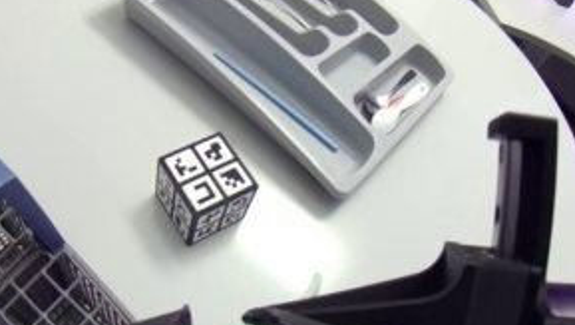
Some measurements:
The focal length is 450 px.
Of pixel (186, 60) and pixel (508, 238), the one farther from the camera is pixel (186, 60).
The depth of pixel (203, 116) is 45.7 centimeters.
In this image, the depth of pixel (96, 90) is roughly 43.8 centimeters.
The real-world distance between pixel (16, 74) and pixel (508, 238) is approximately 47.9 centimeters.
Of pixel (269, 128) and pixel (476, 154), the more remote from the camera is pixel (476, 154).
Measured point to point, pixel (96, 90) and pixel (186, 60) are 10.3 centimeters apart.
